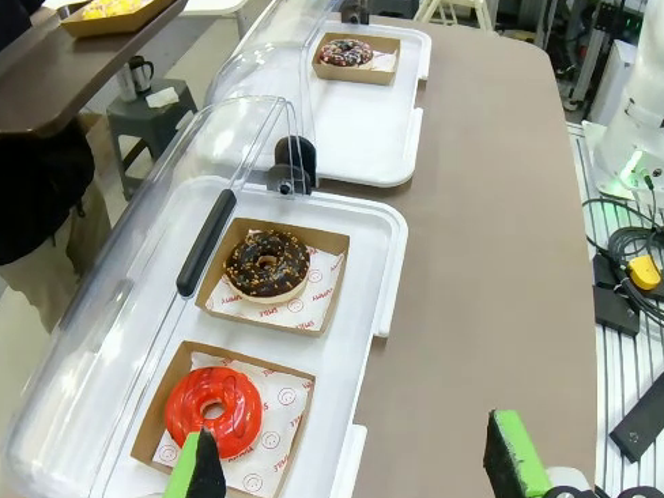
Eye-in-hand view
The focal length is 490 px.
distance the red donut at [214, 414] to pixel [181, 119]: 149.7 centimetres.
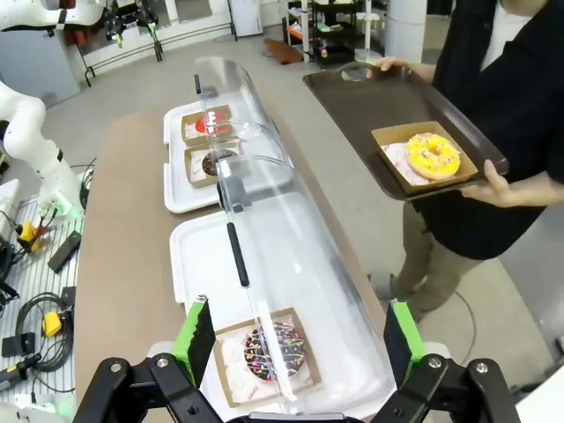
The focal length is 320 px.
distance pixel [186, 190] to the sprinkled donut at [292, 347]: 45.2 centimetres.
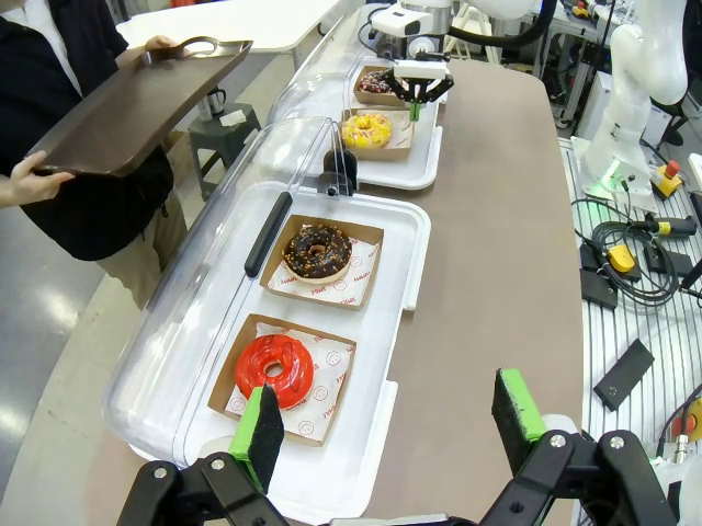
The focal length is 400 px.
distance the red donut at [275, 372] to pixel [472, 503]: 27.5 centimetres.
